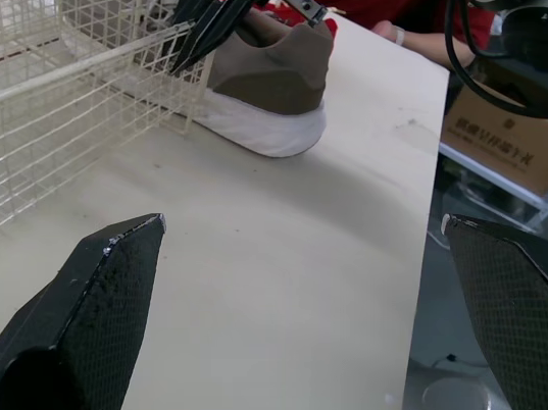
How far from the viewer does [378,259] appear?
30.0 cm

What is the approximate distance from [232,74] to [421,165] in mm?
229

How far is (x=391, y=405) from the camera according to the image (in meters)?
0.223

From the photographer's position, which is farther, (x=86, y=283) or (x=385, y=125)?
(x=385, y=125)

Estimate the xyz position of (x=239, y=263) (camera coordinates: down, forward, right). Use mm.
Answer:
(37, 254, -22)

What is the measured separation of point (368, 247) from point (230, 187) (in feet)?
0.373

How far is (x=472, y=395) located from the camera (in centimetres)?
38.1

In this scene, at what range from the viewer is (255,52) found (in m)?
0.290

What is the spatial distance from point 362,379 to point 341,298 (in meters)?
0.052

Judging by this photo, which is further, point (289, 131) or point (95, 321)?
point (289, 131)

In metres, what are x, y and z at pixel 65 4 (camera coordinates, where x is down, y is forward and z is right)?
(-0.153, 0.299, -0.159)

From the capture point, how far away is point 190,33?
252 mm

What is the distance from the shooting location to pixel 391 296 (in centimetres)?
27.9

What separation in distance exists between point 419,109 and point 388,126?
0.091m

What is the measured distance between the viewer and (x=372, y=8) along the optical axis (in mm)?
814

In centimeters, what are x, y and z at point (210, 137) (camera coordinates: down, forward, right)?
(-5.6, 32.8, -5.1)

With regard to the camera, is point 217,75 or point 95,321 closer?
point 95,321

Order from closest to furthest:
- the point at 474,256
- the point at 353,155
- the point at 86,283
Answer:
the point at 86,283 < the point at 474,256 < the point at 353,155

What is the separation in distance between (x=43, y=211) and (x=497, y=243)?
23.3 centimetres

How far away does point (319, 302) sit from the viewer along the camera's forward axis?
25.4 cm

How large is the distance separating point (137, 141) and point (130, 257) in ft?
0.774

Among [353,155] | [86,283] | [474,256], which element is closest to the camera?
[86,283]

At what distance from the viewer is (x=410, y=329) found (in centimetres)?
26.5
